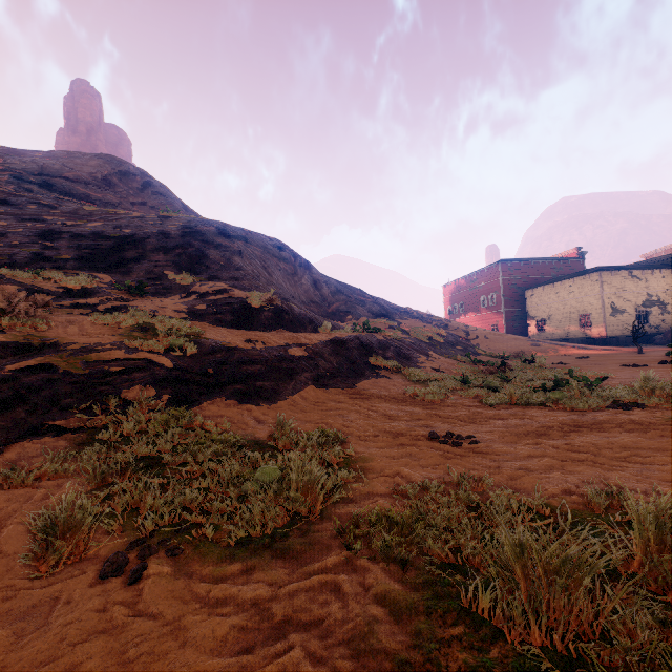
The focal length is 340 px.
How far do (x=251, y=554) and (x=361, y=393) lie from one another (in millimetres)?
5378

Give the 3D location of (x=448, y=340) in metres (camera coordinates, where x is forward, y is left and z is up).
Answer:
(21.81, -7.33, -0.31)

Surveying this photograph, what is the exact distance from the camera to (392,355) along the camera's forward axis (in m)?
11.2

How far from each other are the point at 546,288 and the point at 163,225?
38.4m

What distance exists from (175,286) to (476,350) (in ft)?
58.1

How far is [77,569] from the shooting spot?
2.05 meters

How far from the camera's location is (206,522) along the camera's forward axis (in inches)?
98.3

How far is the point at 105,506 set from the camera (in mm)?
2662

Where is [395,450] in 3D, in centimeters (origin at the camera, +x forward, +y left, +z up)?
(392, -69, -134)

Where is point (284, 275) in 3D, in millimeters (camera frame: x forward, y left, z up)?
(21641, 3348, 3889)

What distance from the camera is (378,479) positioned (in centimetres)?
312

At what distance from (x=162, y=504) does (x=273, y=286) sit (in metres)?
15.4

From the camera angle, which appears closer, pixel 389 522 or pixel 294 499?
pixel 389 522

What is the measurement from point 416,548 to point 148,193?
119 feet

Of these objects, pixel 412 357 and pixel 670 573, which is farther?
pixel 412 357

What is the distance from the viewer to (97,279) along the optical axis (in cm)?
1030

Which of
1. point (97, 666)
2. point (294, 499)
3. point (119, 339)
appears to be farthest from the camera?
point (119, 339)

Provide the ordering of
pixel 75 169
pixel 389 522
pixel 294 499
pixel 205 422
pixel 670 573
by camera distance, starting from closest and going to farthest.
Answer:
pixel 670 573 < pixel 389 522 < pixel 294 499 < pixel 205 422 < pixel 75 169

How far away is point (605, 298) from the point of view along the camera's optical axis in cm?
3109

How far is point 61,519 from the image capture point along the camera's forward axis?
2.21m

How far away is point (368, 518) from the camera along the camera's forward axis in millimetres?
2383

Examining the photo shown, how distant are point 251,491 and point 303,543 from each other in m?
0.84
